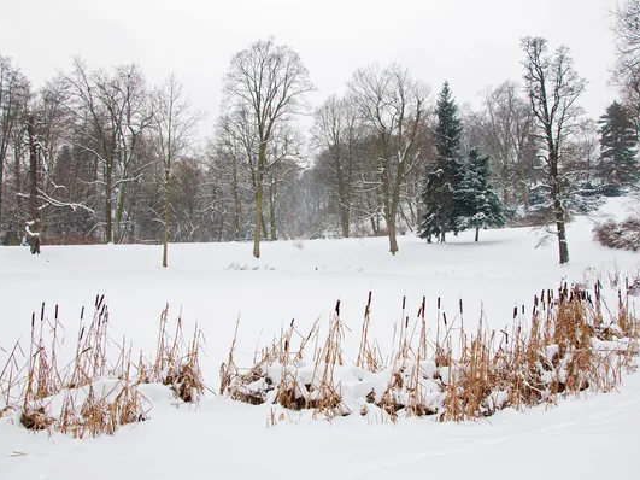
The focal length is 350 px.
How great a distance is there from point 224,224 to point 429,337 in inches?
1337

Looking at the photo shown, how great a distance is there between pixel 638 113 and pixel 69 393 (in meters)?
26.4

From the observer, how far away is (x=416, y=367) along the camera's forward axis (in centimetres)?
279

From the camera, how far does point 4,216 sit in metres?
28.5

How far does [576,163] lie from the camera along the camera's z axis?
16.3 metres

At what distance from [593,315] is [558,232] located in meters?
14.0

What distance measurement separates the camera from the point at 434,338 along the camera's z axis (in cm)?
647

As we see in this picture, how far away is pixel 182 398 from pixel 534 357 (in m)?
3.03

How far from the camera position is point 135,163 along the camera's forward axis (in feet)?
86.7

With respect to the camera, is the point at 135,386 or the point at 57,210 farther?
the point at 57,210

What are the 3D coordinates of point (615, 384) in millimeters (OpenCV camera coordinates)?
(2485, 1209, 2803)

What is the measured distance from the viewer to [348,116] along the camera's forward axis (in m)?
29.6

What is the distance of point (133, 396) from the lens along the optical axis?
95.9 inches

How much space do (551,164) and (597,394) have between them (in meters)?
16.7

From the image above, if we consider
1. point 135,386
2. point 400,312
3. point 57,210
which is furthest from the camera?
point 57,210

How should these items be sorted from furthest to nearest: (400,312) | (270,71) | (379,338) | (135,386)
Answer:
1. (270,71)
2. (400,312)
3. (379,338)
4. (135,386)

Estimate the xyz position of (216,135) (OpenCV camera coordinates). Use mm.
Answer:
(-8994, -9124, 30586)

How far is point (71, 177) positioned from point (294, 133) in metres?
17.2

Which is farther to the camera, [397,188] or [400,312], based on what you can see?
[397,188]

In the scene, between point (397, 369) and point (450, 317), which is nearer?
point (397, 369)

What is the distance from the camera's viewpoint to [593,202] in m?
16.5

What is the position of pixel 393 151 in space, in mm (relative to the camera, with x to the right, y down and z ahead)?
(5712, -6844, 26421)

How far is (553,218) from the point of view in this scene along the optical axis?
16015 millimetres
